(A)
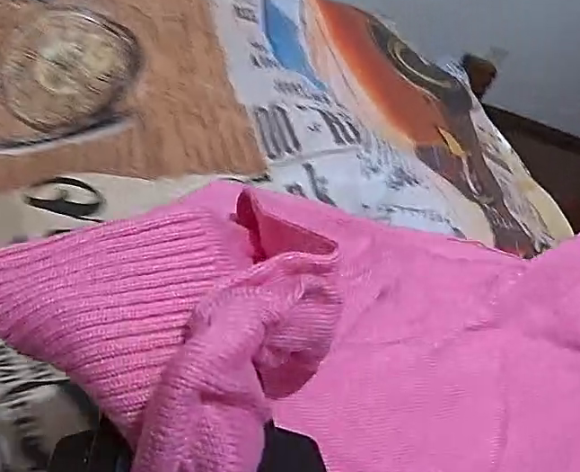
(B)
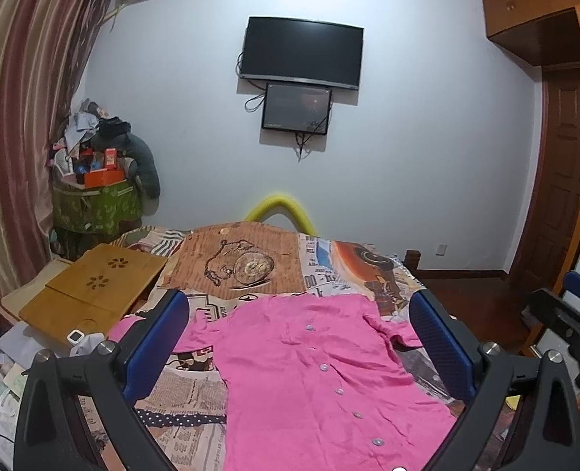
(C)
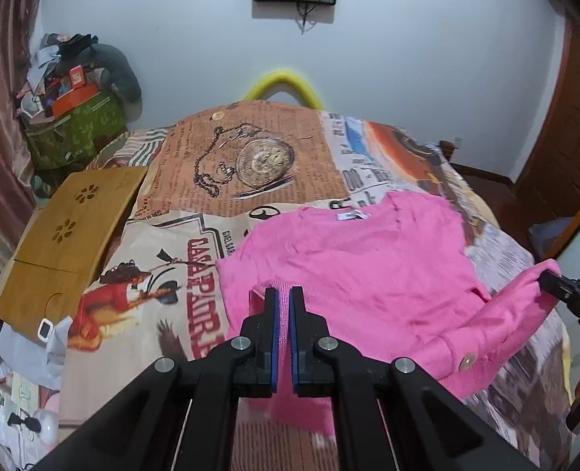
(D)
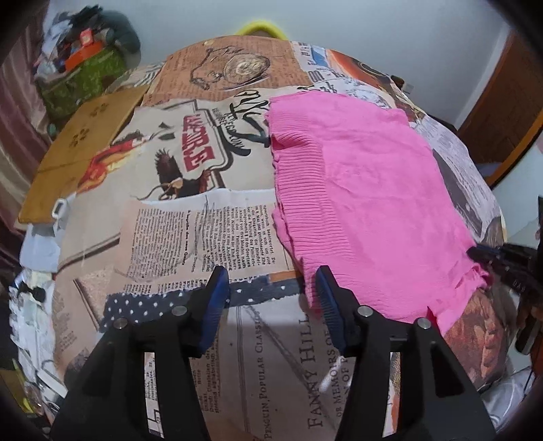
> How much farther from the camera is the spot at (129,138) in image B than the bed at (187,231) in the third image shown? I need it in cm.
93.3
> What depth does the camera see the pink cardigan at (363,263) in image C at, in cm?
28.0
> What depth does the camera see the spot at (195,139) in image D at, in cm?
25.0
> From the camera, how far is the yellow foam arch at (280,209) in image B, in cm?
172.1
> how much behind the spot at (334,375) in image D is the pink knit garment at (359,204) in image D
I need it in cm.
9.4
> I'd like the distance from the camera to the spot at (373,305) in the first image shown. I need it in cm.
16.4
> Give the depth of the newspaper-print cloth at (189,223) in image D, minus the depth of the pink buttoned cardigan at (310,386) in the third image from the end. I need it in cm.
-17.4
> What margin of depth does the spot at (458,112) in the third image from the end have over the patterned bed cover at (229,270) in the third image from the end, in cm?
63.2
